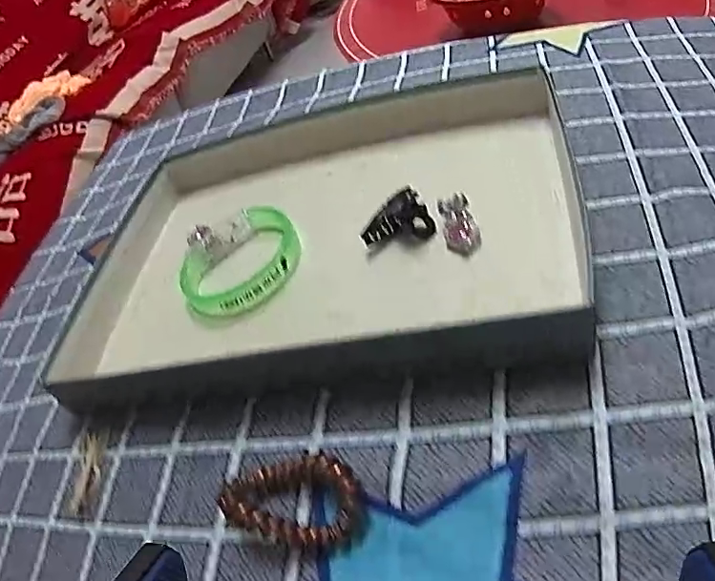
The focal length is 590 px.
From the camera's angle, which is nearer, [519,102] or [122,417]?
[122,417]

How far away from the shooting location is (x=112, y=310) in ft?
1.200

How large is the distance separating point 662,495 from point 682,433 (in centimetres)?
2.7

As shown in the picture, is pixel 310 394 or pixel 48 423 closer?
pixel 310 394

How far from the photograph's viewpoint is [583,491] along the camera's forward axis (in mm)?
186

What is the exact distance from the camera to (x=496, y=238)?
11.43 inches

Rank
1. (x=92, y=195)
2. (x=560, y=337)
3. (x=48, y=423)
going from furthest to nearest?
(x=92, y=195), (x=48, y=423), (x=560, y=337)

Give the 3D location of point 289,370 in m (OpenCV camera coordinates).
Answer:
(-0.029, 0.034, 0.252)

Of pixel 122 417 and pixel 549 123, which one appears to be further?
pixel 549 123

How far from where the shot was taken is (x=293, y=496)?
0.759ft

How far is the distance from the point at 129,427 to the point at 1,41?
193.7 centimetres

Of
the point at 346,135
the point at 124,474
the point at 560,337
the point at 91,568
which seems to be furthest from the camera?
the point at 346,135

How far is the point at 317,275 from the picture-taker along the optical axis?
1.044 feet

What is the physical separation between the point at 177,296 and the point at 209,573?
0.186 metres

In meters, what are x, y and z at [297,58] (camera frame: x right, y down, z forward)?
(-0.258, -0.938, 2.238)

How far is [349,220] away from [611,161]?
155 mm

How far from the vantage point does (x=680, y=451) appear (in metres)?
0.184

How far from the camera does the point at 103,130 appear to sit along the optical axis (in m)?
1.215

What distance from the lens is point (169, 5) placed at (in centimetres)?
177.3

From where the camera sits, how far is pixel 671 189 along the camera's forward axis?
278mm

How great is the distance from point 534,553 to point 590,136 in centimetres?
25.4

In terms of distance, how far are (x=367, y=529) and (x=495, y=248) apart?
151 mm

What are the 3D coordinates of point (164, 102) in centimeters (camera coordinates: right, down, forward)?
(-50.9, -50.1, 143.3)
